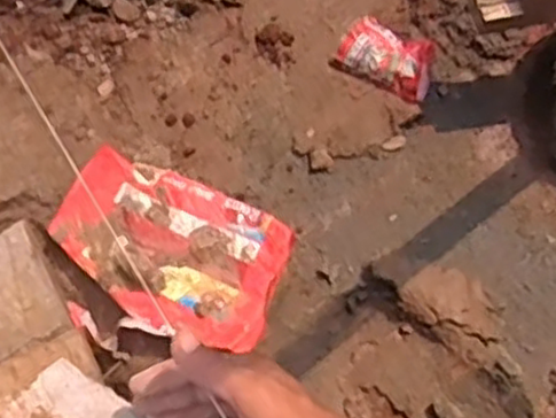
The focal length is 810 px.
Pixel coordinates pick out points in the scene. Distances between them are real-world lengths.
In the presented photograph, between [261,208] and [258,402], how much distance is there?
30.5 cm

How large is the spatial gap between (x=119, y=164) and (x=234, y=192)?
11.6cm

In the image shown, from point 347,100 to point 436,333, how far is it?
0.245m

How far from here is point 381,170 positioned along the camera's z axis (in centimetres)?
78.4

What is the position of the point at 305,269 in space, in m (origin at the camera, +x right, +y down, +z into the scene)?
(0.026, 0.056, 0.757)

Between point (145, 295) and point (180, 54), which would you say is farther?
point (180, 54)

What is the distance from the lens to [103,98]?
82.0 cm

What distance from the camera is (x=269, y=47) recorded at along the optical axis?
0.828m

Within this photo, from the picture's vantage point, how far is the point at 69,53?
834 mm

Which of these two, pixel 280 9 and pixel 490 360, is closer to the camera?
pixel 490 360

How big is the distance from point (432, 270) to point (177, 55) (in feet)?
1.105

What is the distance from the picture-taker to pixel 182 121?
2.637 ft

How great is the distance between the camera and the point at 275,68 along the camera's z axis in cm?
82.2

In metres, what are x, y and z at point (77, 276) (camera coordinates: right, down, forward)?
(-0.195, 0.065, 0.791)

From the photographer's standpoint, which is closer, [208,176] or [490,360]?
[490,360]

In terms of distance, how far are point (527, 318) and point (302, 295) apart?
0.656 ft

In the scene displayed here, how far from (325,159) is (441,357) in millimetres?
215

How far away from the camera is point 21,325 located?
0.723m

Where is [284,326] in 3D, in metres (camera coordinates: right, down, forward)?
(0.006, 0.106, 0.737)

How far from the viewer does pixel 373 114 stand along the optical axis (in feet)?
2.616

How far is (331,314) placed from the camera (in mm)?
740
